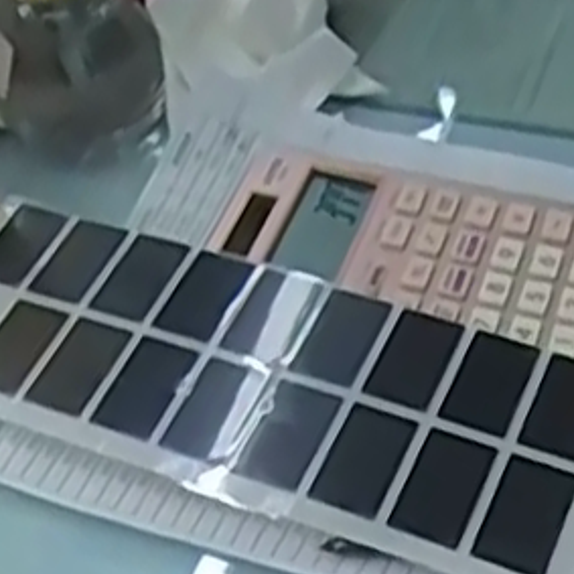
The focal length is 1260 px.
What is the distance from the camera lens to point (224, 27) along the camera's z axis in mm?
575

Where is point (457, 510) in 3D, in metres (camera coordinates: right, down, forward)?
(0.055, 0.073, 0.408)

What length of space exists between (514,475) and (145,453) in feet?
0.420

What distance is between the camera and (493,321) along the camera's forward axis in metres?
0.459

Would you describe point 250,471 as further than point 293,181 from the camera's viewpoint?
No

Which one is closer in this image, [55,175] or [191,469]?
[191,469]

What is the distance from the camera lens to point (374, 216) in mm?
507

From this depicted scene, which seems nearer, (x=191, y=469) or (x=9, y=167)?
(x=191, y=469)

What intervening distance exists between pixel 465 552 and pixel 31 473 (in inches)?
6.23

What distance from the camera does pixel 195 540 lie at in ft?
1.406

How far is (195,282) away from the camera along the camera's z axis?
485 mm

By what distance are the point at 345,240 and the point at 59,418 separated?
5.19 inches

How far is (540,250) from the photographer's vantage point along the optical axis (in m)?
0.479

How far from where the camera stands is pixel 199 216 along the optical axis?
537 mm

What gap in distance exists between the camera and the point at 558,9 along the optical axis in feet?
2.072

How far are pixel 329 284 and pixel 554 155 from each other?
0.407 feet

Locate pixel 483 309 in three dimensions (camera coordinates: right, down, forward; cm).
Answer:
(7.3, 0.8, 46.4)

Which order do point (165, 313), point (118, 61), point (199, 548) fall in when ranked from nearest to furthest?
point (199, 548), point (165, 313), point (118, 61)

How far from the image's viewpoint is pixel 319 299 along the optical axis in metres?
0.476

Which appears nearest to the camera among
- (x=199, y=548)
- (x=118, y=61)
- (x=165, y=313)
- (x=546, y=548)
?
(x=546, y=548)

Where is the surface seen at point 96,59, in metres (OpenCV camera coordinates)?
(-0.086, -0.103, 0.576)

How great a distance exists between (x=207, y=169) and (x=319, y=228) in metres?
0.067

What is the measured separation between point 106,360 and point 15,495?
0.058 metres
